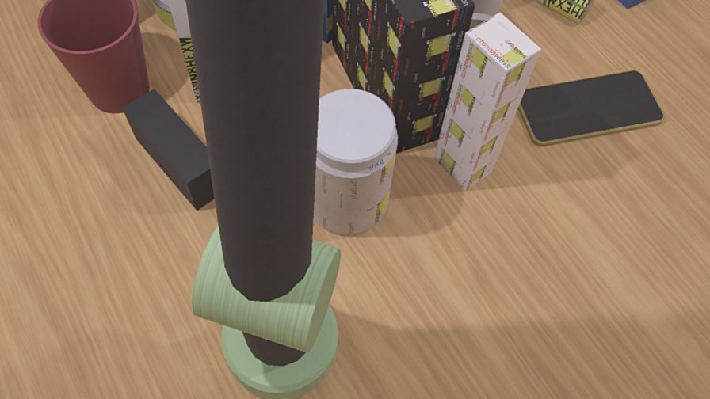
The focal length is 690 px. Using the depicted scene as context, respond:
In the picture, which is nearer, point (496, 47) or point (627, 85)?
point (496, 47)

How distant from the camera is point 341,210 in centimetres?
61.2

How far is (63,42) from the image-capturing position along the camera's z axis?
0.675 m

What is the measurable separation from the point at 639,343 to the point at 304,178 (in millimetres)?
410

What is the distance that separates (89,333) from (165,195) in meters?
0.149

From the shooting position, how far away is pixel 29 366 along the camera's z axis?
1.939 feet

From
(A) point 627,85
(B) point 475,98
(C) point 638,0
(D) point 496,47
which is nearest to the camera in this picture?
(D) point 496,47

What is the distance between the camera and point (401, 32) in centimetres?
55.0

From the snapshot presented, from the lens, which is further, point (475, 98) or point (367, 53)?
point (367, 53)

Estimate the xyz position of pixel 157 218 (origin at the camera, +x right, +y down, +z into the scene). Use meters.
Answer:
(-0.191, 0.018, 0.663)

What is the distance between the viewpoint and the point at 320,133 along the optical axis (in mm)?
558

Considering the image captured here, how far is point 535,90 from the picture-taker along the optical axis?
74.2 cm

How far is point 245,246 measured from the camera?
391 millimetres

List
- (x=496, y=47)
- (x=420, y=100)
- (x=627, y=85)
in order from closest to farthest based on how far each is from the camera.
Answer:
(x=496, y=47)
(x=420, y=100)
(x=627, y=85)

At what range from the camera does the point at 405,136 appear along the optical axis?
683 millimetres

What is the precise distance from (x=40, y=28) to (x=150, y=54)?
144mm

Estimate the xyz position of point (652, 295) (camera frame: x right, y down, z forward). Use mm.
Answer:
(278, 90, 641)

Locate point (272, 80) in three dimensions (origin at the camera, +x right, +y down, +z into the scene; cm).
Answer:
(-3.5, -5.0, 28.9)

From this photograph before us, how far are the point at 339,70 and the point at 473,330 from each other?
0.321 meters

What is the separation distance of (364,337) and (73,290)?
0.268m

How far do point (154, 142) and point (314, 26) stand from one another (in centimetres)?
39.8

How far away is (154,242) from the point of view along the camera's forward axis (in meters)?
0.651
